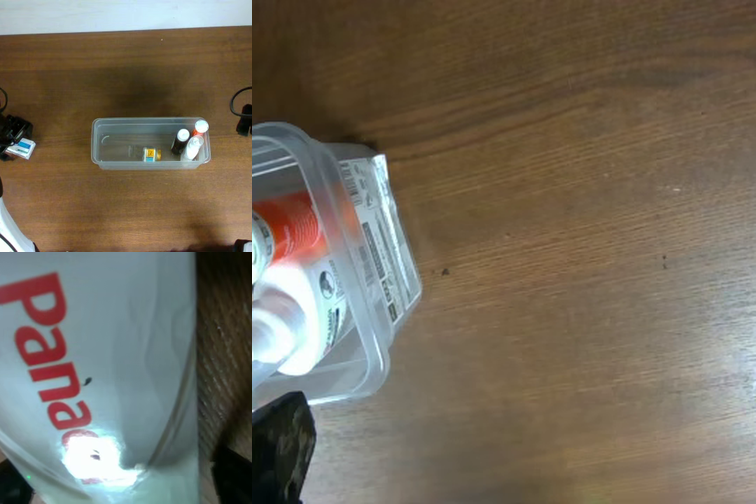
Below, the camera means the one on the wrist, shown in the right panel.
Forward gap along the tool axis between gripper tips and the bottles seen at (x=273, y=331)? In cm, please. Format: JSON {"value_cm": 9}
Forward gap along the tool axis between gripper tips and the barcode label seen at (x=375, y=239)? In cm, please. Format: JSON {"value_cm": 15}
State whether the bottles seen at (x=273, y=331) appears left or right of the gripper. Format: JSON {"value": "left"}
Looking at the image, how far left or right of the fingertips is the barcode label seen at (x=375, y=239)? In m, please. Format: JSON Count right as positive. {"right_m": -0.08}
